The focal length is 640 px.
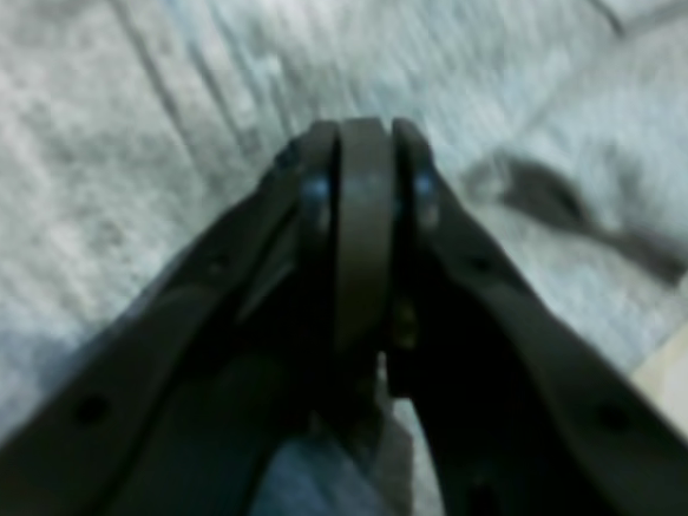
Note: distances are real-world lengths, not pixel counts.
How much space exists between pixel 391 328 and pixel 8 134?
0.207 feet

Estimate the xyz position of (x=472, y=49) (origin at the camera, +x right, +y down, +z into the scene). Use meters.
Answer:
(0.025, -0.040, 0.120)

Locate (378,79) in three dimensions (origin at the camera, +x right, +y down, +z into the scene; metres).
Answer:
(0.006, -0.033, 0.115)

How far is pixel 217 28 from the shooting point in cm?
10.2

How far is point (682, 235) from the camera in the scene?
147 millimetres

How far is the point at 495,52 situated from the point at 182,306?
3.16 inches

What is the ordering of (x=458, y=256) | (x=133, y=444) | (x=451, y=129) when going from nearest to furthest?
(x=133, y=444), (x=458, y=256), (x=451, y=129)

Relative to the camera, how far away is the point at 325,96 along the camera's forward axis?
112 millimetres

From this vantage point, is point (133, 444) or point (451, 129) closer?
point (133, 444)

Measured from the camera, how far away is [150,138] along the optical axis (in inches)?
3.97

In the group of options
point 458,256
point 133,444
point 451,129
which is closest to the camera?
point 133,444

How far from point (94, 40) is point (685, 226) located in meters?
0.13

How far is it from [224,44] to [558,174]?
74mm

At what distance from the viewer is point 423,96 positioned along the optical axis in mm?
120

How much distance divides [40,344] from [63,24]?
0.155ft

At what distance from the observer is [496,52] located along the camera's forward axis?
0.12m

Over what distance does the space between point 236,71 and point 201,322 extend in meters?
0.05

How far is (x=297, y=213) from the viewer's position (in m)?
0.09

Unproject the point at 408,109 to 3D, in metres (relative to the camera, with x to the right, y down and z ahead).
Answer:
(0.012, -0.028, 0.120)

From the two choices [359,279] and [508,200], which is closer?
[359,279]

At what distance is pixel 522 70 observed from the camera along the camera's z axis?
12.7 cm

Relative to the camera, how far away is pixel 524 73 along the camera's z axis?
128 mm

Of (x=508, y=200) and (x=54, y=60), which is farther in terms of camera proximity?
(x=508, y=200)
